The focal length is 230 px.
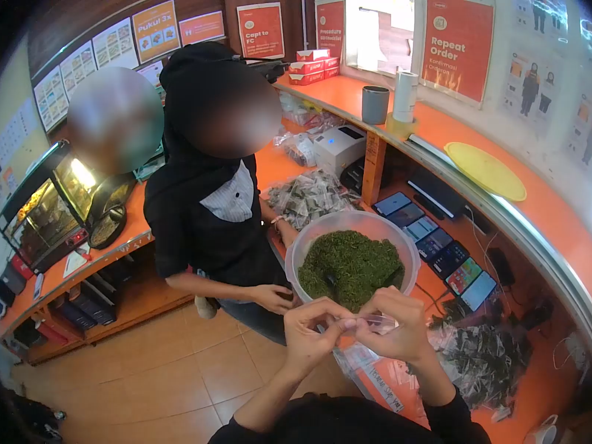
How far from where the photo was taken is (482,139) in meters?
1.156

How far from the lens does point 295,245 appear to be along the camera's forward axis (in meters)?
0.462

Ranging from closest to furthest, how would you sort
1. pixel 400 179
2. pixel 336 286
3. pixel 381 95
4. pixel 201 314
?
pixel 336 286, pixel 381 95, pixel 201 314, pixel 400 179

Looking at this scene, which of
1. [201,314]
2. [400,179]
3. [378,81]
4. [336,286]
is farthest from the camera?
[378,81]

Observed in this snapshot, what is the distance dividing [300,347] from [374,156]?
2.017 feet

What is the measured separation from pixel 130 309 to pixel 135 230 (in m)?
0.922

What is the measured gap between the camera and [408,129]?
557 mm

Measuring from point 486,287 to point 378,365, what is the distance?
1.419ft

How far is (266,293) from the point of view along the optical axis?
586mm

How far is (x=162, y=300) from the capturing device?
1.455m

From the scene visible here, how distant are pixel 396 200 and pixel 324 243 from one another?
0.464 meters

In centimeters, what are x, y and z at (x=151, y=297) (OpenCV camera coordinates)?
(-113.6, 56.9, 143.4)

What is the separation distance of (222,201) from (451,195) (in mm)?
834

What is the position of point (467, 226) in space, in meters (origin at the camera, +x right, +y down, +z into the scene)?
(0.653, 0.012, 0.693)

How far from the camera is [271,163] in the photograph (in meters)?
1.508

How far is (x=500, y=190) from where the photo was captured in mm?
348

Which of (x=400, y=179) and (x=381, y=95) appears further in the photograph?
(x=400, y=179)

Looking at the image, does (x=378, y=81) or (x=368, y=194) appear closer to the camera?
(x=368, y=194)

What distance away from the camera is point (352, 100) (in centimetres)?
120.1

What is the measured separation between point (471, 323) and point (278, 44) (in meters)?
1.890

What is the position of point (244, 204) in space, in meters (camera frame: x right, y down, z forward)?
(-0.130, -0.044, 0.565)

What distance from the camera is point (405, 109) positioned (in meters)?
0.517

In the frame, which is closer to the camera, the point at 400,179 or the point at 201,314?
the point at 201,314
